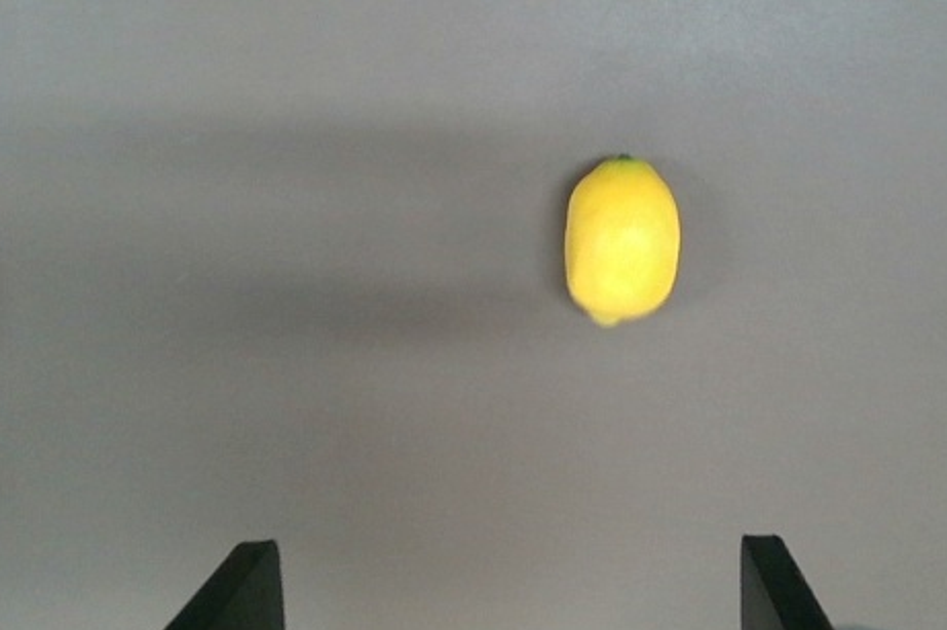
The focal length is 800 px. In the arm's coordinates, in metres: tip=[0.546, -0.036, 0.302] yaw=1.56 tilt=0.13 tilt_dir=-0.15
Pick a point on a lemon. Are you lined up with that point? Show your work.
Lemon: pixel (625, 234)
Going straight down, the gripper lands at: (548, 243)
Offset right in the image ≈ 0.040 m
Offset up in the image ≈ 0.015 m
Image right, in the arm's axes = (cos(yaw), sin(yaw)) = (cos(1.56), sin(1.56)) = (0.011, 1.000)
Image up, in the arm's axes = (-sin(yaw), cos(yaw)) = (-1.000, 0.011)
Move = offset right × image right + offset up × image up = 0.040 × (0.011, 1.000) + 0.015 × (-1.000, 0.011) = (-0.015, 0.040) m
New position = tip + move = (0.546, -0.036) + (-0.015, 0.040) = (0.531, 0.004) m
Distance to move = √((-0.015)² + 0.040²) = 0.043 m
Lined up (within 0.02 m)? 0.043 ≥ 0.02, so no
